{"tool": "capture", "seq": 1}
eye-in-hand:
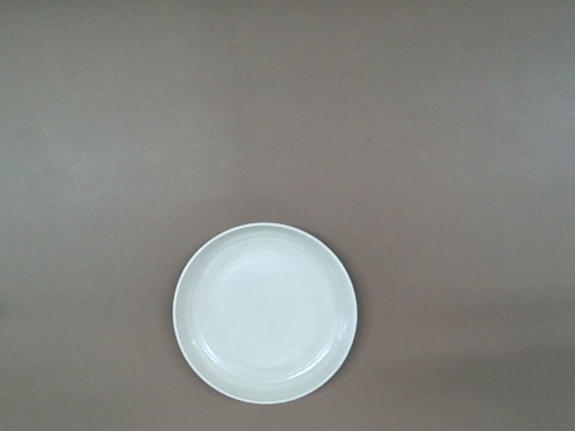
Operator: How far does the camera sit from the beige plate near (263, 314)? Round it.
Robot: ~56 centimetres
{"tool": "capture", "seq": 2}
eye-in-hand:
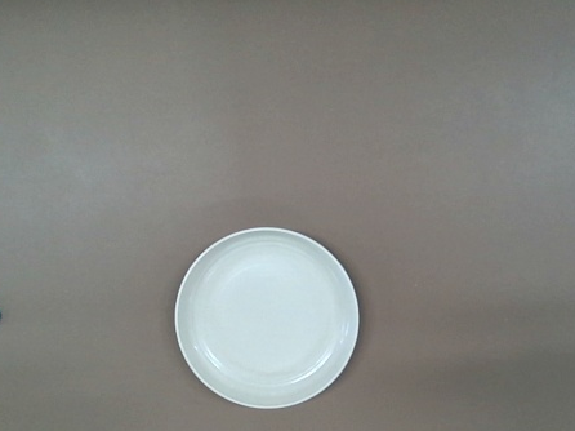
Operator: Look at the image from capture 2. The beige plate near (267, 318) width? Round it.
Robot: ~20 centimetres
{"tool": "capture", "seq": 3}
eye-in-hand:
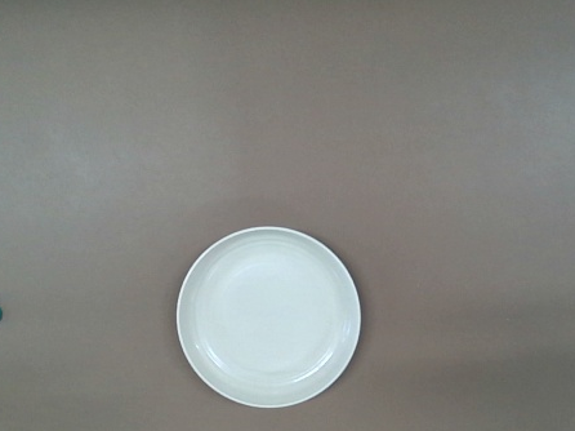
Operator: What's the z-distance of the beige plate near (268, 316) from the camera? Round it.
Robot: ~56 centimetres
